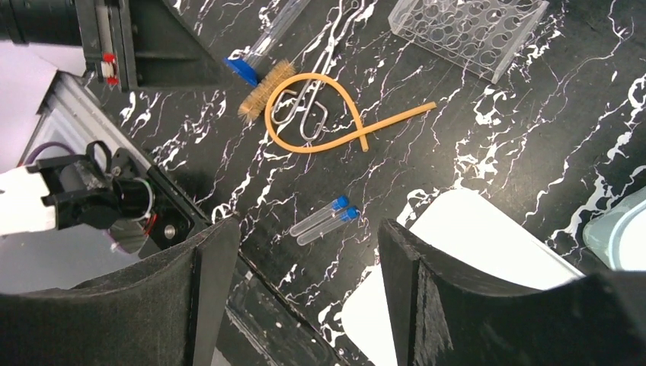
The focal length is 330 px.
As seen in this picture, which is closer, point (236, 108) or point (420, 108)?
point (420, 108)

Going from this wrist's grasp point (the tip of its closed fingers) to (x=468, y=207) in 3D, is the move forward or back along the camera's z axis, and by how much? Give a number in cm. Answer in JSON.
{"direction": "forward", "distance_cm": 19.5}

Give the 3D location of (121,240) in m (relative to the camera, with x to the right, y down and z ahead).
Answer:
(-0.330, 0.088, 0.535)

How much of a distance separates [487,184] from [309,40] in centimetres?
28.0

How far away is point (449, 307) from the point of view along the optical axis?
69 mm

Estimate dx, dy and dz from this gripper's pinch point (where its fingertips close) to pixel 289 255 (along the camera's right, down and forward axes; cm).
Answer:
(-3.6, 7.1, 27.6)

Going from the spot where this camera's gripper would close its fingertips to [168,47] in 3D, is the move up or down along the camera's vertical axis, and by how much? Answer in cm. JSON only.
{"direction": "up", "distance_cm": 11.6}

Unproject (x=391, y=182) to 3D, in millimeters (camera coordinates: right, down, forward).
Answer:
(79, -4, 383)

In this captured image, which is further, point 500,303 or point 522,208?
point 522,208

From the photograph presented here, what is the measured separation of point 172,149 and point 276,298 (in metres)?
0.276

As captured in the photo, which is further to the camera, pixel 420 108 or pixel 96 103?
pixel 96 103

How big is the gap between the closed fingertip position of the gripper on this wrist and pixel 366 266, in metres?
0.258

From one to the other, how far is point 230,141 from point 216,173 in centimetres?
5.0

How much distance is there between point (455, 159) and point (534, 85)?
106 millimetres

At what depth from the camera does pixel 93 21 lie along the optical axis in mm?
212

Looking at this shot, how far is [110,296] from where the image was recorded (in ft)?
0.203

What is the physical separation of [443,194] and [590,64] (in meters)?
0.187

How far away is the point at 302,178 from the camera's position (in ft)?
1.390

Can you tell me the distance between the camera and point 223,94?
1.555 ft

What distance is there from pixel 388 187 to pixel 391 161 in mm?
30

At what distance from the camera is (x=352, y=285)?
0.395m

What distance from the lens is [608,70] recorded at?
31.4 cm

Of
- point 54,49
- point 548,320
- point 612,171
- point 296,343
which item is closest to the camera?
point 548,320

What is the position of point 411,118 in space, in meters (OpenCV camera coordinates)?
(0.101, -0.078, 0.378)

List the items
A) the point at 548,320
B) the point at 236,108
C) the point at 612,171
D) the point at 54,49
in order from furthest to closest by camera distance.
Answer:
the point at 54,49
the point at 236,108
the point at 612,171
the point at 548,320

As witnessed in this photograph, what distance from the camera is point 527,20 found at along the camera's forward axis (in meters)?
0.328

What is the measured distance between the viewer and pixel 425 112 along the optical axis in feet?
1.223
